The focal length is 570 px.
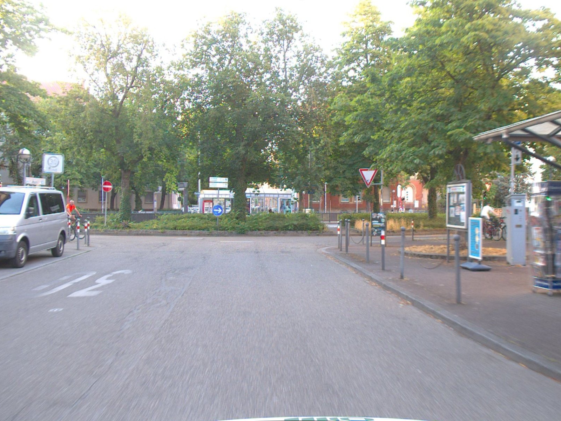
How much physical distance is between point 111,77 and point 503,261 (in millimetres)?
22257

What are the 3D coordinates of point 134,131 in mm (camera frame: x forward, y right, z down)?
(33947, -8667, -4495)

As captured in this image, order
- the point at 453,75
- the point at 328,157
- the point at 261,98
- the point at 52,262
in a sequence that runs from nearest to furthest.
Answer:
the point at 52,262, the point at 453,75, the point at 261,98, the point at 328,157

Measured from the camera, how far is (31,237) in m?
14.9

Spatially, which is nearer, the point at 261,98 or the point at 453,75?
the point at 453,75

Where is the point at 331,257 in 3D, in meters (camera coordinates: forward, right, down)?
(17.07, 1.55, 1.35)

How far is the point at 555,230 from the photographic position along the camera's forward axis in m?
9.34

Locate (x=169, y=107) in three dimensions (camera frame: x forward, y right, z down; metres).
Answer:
(36.22, -7.05, -6.24)

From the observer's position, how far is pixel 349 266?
14.6 m

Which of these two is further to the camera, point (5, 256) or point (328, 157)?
point (328, 157)

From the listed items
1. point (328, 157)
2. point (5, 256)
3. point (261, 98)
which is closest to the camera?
point (5, 256)

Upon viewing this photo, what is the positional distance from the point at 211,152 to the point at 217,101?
10.1 feet

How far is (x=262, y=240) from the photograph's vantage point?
81.5 feet

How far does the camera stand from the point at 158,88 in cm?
3219

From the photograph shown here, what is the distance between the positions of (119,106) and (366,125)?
61.2 feet

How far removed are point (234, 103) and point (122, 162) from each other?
7.62 metres

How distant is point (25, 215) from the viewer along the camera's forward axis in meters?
14.6

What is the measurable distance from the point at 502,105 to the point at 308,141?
59.5ft

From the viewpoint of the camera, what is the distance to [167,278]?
1173 cm

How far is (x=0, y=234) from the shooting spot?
13820 mm

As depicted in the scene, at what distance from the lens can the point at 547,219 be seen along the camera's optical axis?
923 cm

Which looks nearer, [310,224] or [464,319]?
[464,319]

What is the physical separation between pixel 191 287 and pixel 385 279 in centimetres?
396
